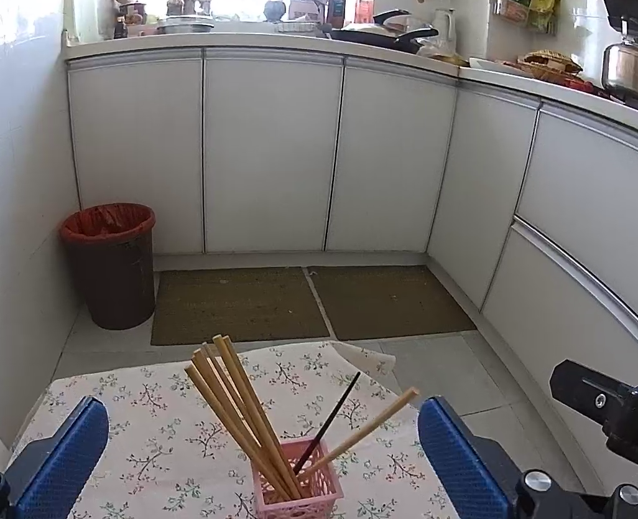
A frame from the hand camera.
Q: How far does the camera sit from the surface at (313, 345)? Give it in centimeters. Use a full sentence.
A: The camera is separated from the surface at (313, 345) by 61 centimeters.
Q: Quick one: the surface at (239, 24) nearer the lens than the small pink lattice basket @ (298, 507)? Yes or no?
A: No.
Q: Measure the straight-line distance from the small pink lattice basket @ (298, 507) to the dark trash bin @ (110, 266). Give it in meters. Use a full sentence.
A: Taking depth into account, the small pink lattice basket @ (298, 507) and the dark trash bin @ (110, 266) are 0.78 meters apart.
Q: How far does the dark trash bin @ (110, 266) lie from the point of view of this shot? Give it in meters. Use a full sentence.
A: The distance from the camera to the dark trash bin @ (110, 266) is 0.85 meters.
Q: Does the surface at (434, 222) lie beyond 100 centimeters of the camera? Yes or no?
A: Yes.
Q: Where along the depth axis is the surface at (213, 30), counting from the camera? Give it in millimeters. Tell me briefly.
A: The surface at (213, 30) sits 1331 millimeters from the camera.
